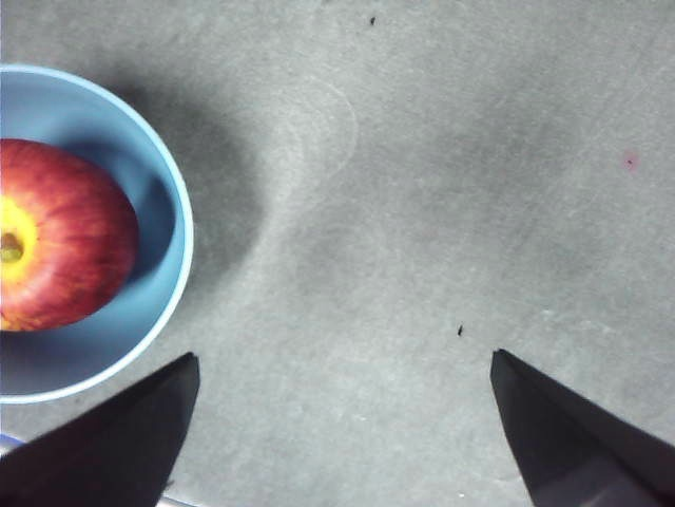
Input: how far to the blue bowl at pixel (x=53, y=106) from gripper tips in each direction
Use metres.
Output: 0.119 m left, then 0.057 m up, then 0.098 m forward
Input: Relative to the TCP, is the apple at pixel (x=69, y=224) off to the right?
Output: No
Input: What's the approach-axis offset to the apple at pixel (x=69, y=224) from the fingertips, in metres?
Output: Approx. 0.054 m
Input: on the wrist cam picture how far up or down is the apple at pixel (x=69, y=224) from where the fingers aim
Use metres.
Output: 0.021 m up
